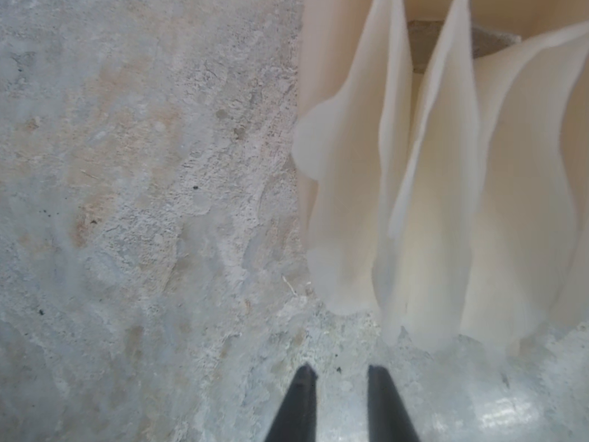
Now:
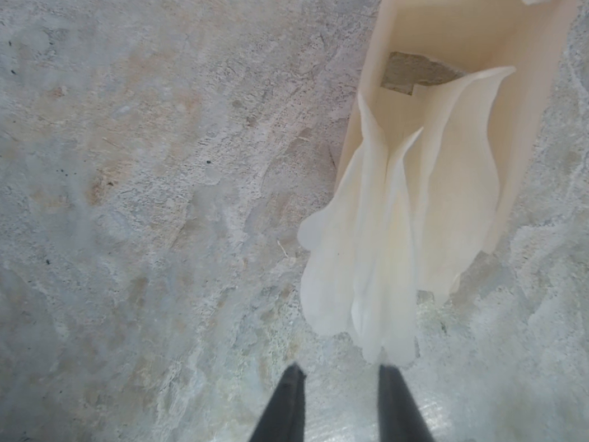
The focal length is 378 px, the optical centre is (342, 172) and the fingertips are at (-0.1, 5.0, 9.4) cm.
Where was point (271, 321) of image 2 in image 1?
[283, 374]
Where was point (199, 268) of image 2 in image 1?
[196, 313]
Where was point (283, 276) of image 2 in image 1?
[293, 319]
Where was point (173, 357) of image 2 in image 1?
[177, 416]
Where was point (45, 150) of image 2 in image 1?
[26, 190]
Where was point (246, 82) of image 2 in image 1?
[230, 85]
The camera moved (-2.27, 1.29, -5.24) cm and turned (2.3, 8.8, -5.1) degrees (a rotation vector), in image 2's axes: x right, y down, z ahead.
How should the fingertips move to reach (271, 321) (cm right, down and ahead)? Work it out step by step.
Match in image 1: (283, 374)
Lens distortion: small
Corrected for the turn = (283, 374) rotated by (-2.3, -8.8, 5.1) degrees = (200, 394)
Disparity in y = 394 - 321 = 73 px
Pixels from centre = 394 - 172 = 222 px
Depth = (focal length * move down - pixels from centre * move ahead) / disparity = (378 * 1.29 - 222 * (-5.24)) / 73 = (487.62 - (-1163.28)) / 73 = 1650.9 / 73 = 22.6 cm
Right of the camera ~ -4.2 cm
Down from the camera ~ 8.4 cm
Offset = (right, down, depth) - fingertips = (-4.2, 8.4, 22.6) - (-0.1, 5.0, 9.4) = (-4.1, 3.4, 13.2) cm
Between the fingers? no
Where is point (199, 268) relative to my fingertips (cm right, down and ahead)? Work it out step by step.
Match in image 1: (196, 313)
Lens distortion: small
Corrected for the turn = (196, 313) rotated by (-2.3, -8.8, 5.1) degrees = (107, 325)
Disparity in x = 107 - 199 = -92 px
Pixels from centre = 107 - 342 = -235 px
Depth = (focal length * move right - pixels from centre * move ahead) / disparity = (378 * (-2.27) - (-235) * (-5.24)) / (-92) = (-858.06 - 1231.4) / (-92) = -2089.46 / (-92) = 22.7 cm
Right of the camera ~ -8.6 cm
Down from the camera ~ 5.4 cm
Offset = (right, down, depth) - fingertips = (-8.6, 5.4, 22.7) - (-0.1, 5.0, 9.4) = (-8.5, 0.4, 13.3) cm
Between the fingers? no
